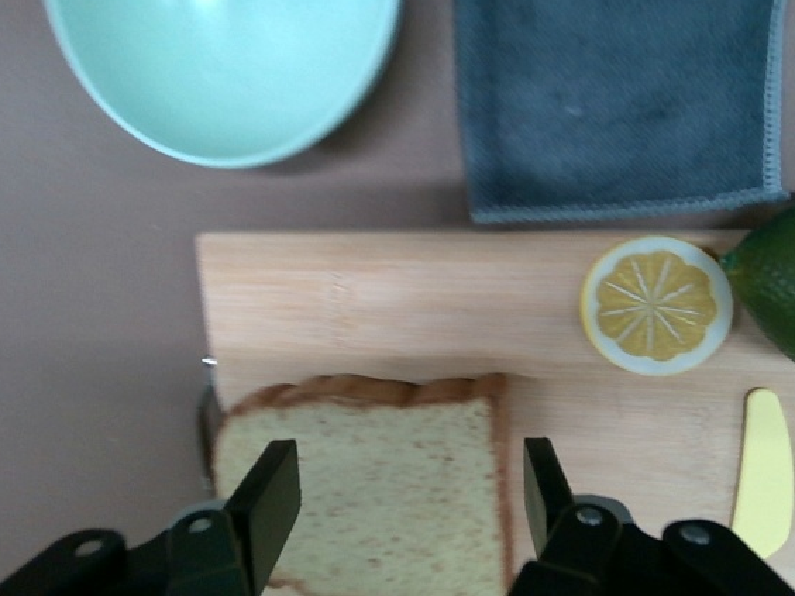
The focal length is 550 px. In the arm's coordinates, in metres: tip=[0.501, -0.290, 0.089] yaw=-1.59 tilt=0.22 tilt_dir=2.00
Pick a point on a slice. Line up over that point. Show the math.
Slice: pixel (372, 498)
Where the gripper would land: (458, 354)
Offset right in the image ≈ -0.038 m
Offset up in the image ≈ -0.068 m
Image right, in the arm's axes = (cos(yaw), sin(yaw)) = (cos(-1.59), sin(-1.59)) = (-0.019, -1.000)
Image up, in the arm's axes = (-sin(yaw), cos(yaw)) = (1.000, -0.019)
Move = offset right × image right + offset up × image up = -0.038 × (-0.019, -1.000) + (-0.068) × (1.000, -0.019) = (-0.067, 0.039) m
Target = tip + move = (0.501, -0.290) + (-0.067, 0.039) = (0.434, -0.251) m
Length of the move = √((-0.067)² + 0.039²) = 0.078 m
Lined up before the move (within 0.02 m)? 0.078 ≥ 0.02, so no
